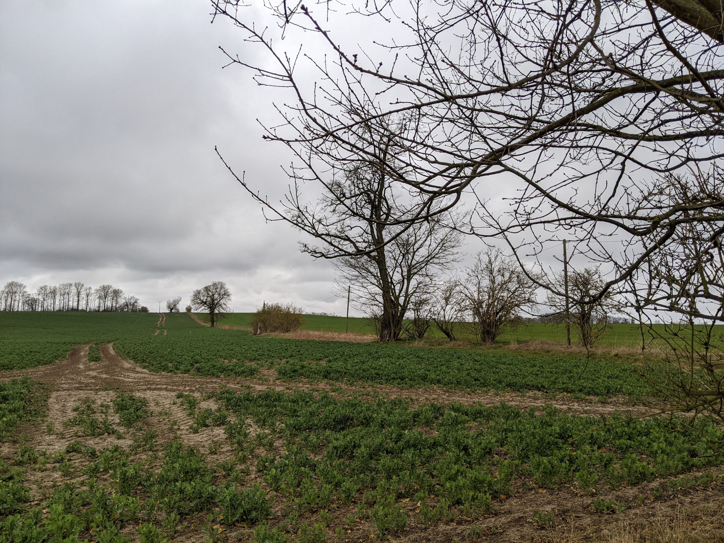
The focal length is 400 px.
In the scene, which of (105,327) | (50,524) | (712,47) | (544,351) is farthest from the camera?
(105,327)

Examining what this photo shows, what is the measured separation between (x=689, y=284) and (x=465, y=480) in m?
3.59

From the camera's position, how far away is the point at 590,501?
4.90 m

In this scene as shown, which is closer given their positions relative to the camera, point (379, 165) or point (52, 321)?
point (379, 165)

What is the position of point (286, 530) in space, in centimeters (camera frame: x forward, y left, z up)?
(450, 84, -288)

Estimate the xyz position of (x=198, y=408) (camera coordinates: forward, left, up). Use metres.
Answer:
(10.99, 4.45, -3.72)

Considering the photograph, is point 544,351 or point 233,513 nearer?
point 233,513

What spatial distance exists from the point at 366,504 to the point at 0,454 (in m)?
7.03

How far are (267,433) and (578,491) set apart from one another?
18.5 ft

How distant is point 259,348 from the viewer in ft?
84.6

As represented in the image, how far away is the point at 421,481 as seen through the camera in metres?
5.43

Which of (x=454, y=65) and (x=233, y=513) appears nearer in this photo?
(x=454, y=65)

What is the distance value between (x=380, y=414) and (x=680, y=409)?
21.0 feet

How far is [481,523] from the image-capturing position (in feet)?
14.6

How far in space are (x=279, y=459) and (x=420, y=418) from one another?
3.38 m

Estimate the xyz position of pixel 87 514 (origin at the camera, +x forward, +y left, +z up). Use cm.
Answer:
(477, 323, -286)

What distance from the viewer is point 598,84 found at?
2820 millimetres

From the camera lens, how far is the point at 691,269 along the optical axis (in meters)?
2.83

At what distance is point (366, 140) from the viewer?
2.71 metres

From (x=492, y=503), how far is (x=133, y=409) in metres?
9.44

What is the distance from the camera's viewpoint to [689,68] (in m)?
2.00

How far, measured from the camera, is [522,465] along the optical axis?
6125mm

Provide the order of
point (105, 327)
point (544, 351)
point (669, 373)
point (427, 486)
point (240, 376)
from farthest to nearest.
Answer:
point (105, 327)
point (544, 351)
point (240, 376)
point (427, 486)
point (669, 373)
